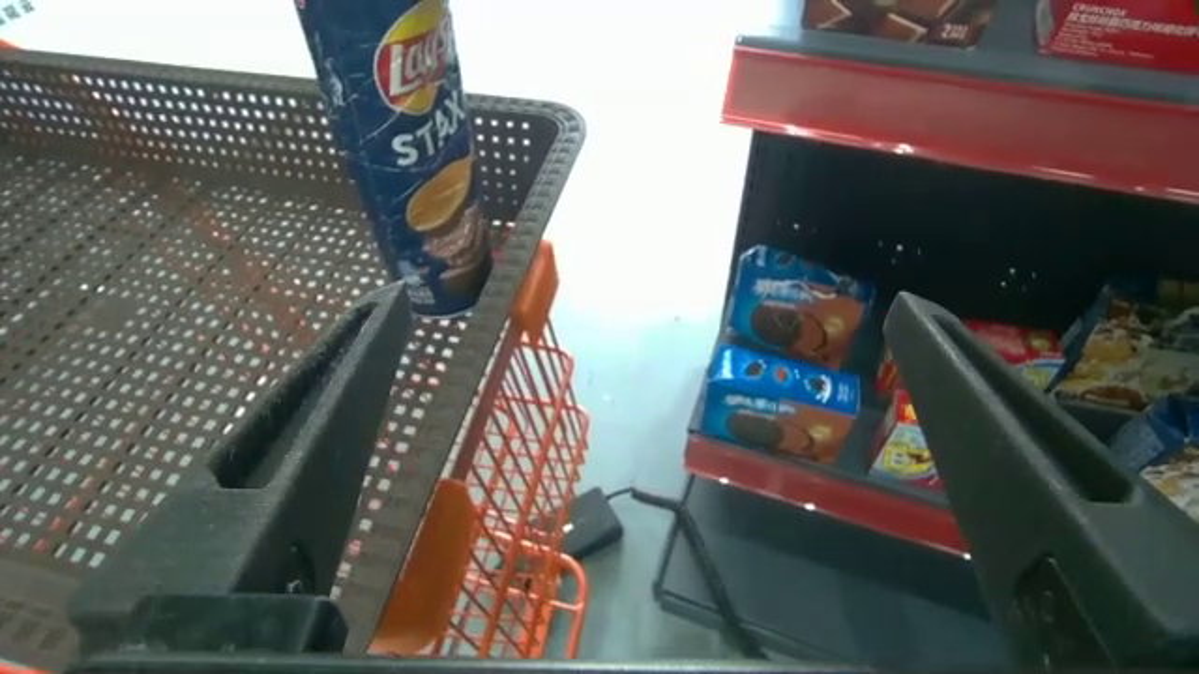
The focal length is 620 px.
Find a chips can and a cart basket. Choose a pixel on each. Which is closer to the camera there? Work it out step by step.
Chips can: at (416, 150), depth ≈ 27.5 cm
Cart basket: at (150, 281), depth ≈ 39.3 cm
Compare the depths: 27.5 < 39.3
Closer: chips can
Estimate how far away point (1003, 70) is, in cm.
28.7
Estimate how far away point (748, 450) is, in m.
0.610
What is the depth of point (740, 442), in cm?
61.4
